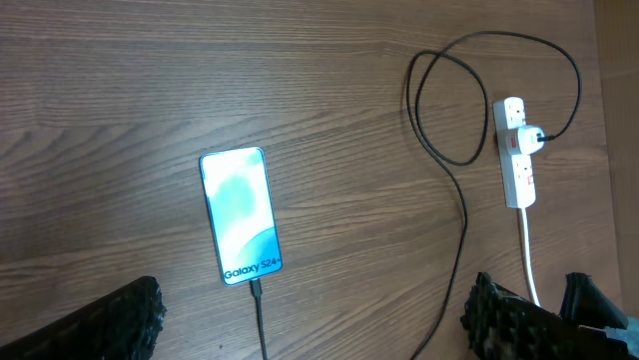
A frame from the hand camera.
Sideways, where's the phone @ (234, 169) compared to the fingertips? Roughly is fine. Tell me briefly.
My estimate is 4 in to the left.
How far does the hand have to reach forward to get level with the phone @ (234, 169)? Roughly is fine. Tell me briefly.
Approx. 11 in.
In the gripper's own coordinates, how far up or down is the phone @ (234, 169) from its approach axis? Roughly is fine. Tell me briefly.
Shift 3 in down.
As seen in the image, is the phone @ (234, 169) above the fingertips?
Yes.
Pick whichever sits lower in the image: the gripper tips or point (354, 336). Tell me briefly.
In the image, point (354, 336) appears lower than the gripper tips.
